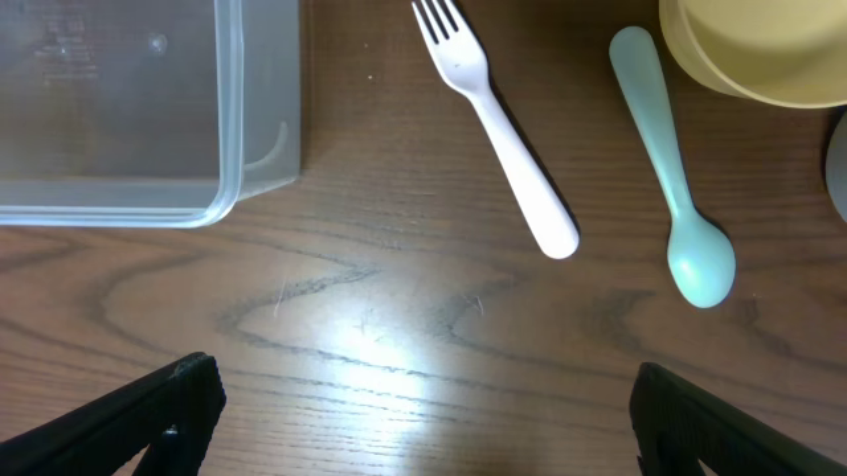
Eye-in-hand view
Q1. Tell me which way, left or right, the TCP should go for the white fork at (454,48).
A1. right

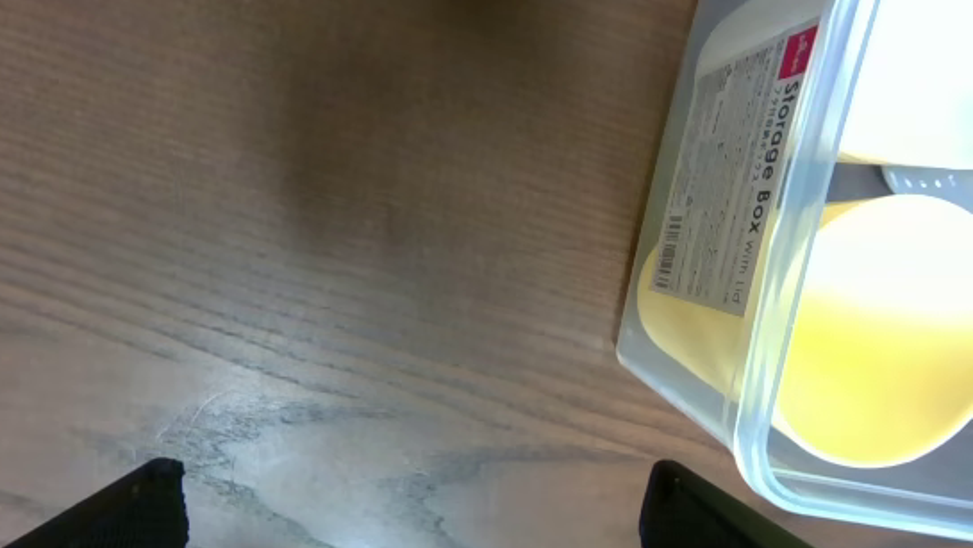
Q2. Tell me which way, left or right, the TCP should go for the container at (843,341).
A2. right

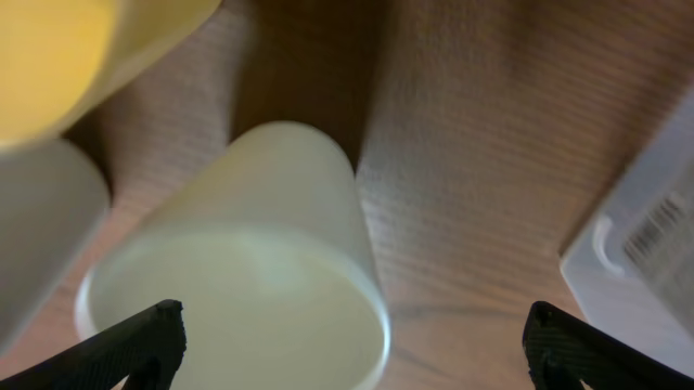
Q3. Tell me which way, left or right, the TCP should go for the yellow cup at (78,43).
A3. left

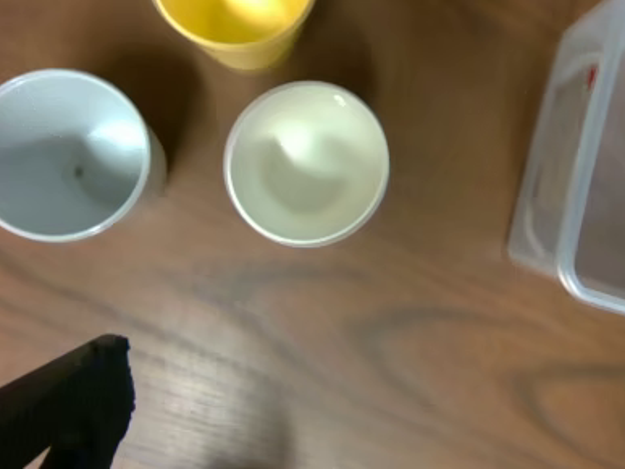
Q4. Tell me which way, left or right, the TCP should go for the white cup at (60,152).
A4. left

